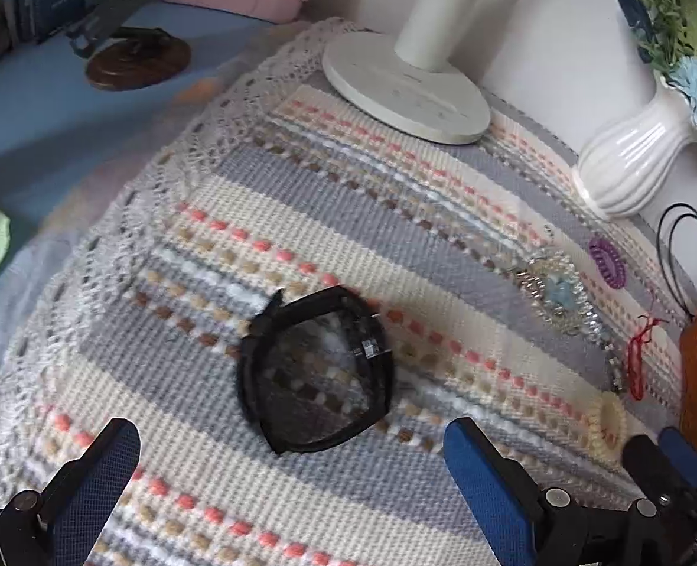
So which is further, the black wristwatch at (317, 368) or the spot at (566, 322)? The spot at (566, 322).
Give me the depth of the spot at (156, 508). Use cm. Roughly 11.4 cm.
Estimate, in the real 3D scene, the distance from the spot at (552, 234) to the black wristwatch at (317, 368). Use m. Roughly 0.233 m.
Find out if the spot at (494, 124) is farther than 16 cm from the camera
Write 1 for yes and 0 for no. 1
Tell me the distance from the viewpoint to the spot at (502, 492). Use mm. Roughly 71 mm.
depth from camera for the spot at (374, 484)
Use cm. Roughly 14.8 cm.
